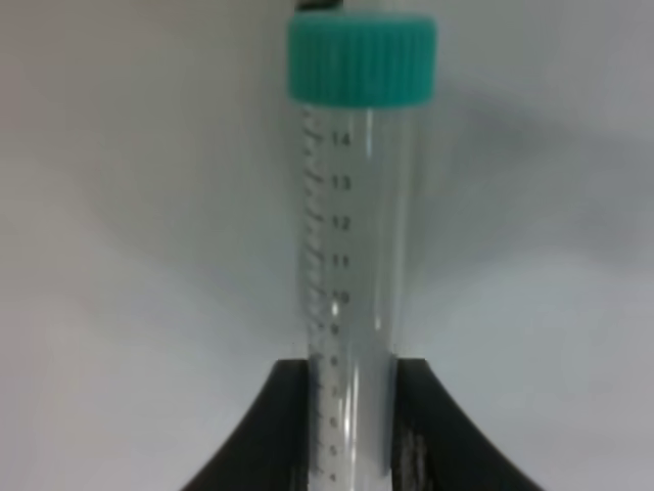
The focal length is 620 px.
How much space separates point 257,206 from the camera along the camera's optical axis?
135 mm

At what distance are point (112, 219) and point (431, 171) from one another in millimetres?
70

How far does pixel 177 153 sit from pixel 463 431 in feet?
0.264

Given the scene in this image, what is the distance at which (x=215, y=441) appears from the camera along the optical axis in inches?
6.40

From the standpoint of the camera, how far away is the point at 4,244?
142 millimetres

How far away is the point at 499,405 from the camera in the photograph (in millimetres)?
154

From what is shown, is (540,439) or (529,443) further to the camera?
(529,443)

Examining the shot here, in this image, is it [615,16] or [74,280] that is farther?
[74,280]

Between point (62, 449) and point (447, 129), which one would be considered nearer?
point (62, 449)

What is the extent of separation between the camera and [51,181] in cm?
13.5

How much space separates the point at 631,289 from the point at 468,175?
4.6 cm

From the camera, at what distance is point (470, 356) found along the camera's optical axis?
0.149 m

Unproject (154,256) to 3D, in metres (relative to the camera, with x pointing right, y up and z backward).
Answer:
(-0.039, -0.002, -0.141)

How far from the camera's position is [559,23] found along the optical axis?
117 millimetres

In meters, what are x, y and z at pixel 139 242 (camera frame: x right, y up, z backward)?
(-0.043, 0.001, -0.140)

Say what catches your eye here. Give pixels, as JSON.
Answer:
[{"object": "clear test tube", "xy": [358, 235]}]

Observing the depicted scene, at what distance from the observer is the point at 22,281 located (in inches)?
5.73
